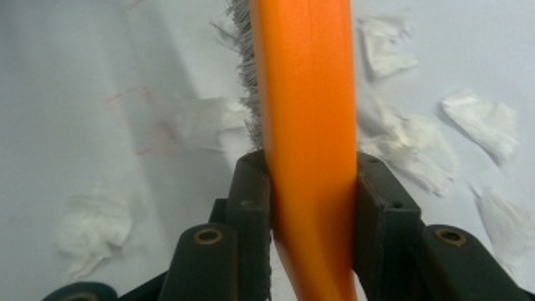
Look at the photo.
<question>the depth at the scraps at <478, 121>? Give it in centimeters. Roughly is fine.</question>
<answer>24 centimeters or so.</answer>
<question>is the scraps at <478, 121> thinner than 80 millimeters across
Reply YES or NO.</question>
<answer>YES</answer>
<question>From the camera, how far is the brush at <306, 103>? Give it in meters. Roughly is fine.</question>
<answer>The camera is 0.08 meters from the brush at <306, 103>.</answer>
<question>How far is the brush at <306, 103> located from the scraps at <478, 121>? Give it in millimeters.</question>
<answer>About 207 millimeters, straight-line.</answer>
